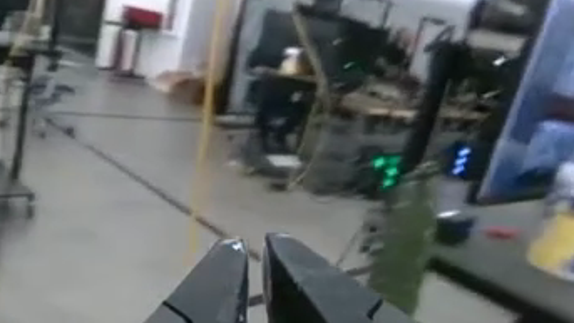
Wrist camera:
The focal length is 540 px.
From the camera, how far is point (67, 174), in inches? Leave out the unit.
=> 149.9
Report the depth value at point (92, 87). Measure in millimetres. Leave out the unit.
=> 5928
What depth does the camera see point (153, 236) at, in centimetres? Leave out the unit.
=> 321.8
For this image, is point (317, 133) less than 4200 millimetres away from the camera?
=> no
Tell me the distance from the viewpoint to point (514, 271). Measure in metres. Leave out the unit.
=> 1.154
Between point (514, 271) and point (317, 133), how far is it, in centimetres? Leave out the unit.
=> 412.7
